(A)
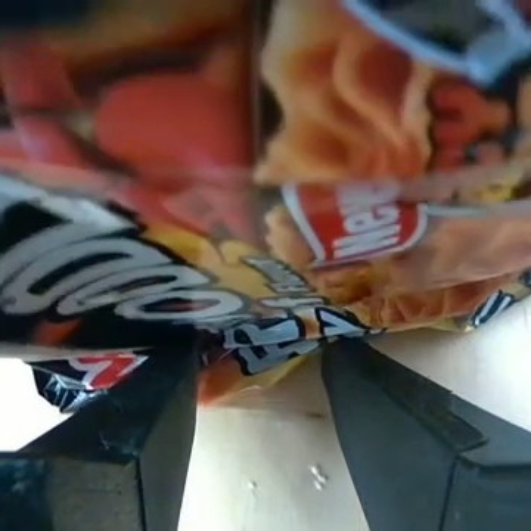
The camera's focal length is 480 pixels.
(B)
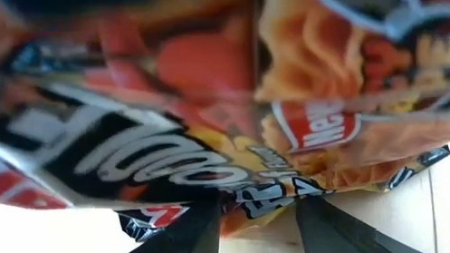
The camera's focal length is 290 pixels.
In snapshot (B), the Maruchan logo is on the right.
